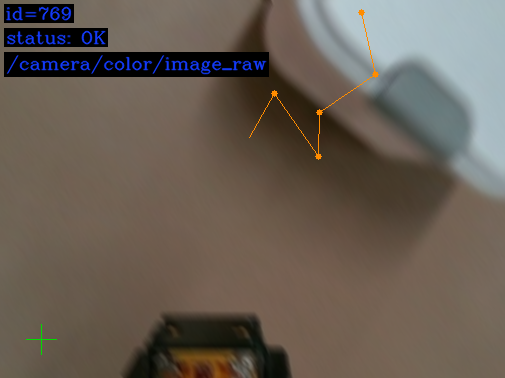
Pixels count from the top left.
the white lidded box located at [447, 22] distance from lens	26cm
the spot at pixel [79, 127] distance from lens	35cm
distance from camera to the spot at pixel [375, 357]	45cm
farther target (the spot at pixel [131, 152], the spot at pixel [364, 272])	the spot at pixel [364, 272]
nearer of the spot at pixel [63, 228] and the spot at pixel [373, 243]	the spot at pixel [63, 228]
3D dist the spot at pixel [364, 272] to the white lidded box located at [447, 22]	25cm
